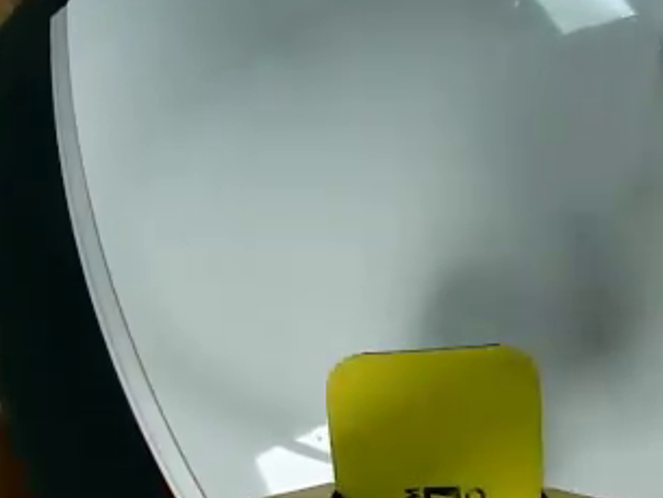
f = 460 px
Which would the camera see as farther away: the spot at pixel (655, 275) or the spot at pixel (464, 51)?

the spot at pixel (464, 51)

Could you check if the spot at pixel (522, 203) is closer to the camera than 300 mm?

yep

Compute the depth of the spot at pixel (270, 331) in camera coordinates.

roughly 206 mm

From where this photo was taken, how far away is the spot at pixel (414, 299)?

roughly 195 mm

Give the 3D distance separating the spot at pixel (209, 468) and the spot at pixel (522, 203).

roughly 195 mm

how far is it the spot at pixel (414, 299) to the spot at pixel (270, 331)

roughly 67 mm

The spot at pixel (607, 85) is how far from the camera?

roughly 193 mm

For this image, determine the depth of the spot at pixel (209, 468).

roughly 201 mm

